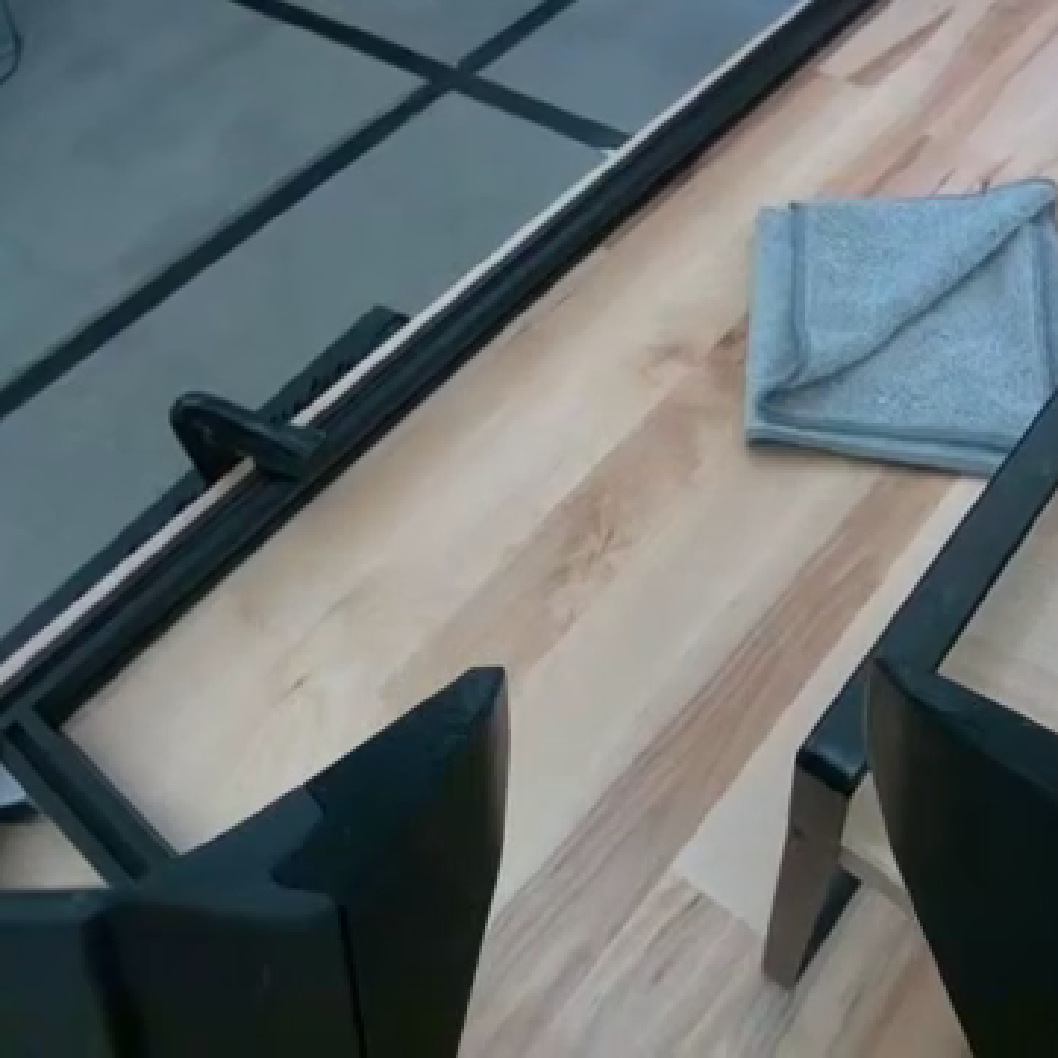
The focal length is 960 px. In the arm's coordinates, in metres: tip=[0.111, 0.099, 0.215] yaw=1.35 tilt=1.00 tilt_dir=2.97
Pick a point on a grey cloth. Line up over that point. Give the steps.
Grey cloth: at (915, 342)
Spot straight below the gripper: (688, 1048)
Offset right in the picture ≈ 0.120 m
Offset up in the picture ≈ 0.285 m
Picture right, in the arm's axes = (cos(yaw), sin(yaw)) = (cos(1.35), sin(1.35)) = (0.219, 0.976)
Picture up, in the arm's axes = (-sin(yaw), cos(yaw)) = (-0.976, 0.219)
Move = offset right * picture right + offset up * picture up = 0.120 * (0.219, 0.976) + 0.285 * (-0.976, 0.219) = (-0.252, 0.180) m
Goal = tip + move = (0.111, 0.099) + (-0.252, 0.180) = (-0.141, 0.279) m
Distance to move = sqrt((-0.252)^2 + 0.180^2) = 0.310 m
Already lined up (within 0.02 m)? 0.310 >= 0.02, so no
